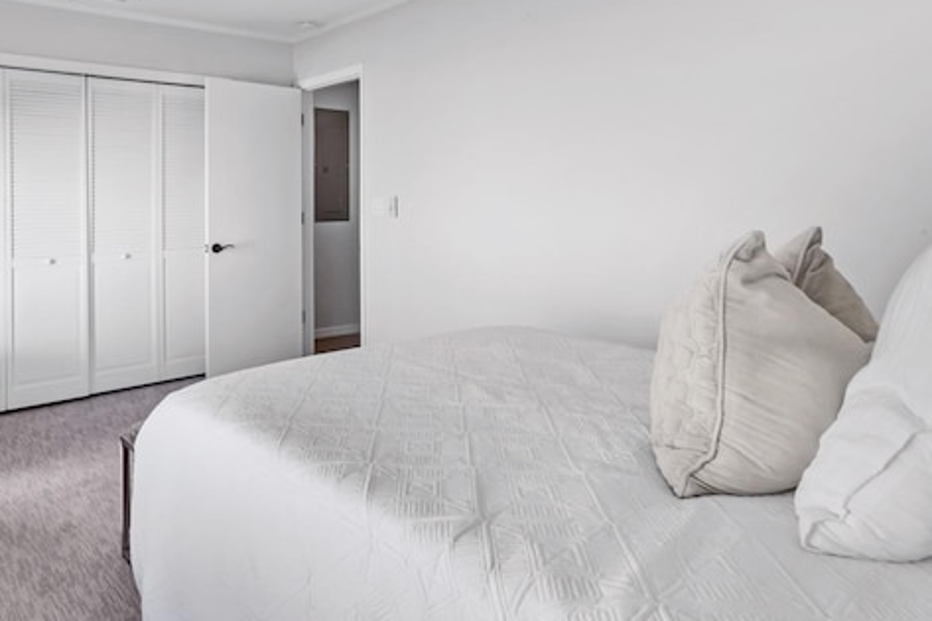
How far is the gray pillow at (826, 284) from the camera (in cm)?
161.6
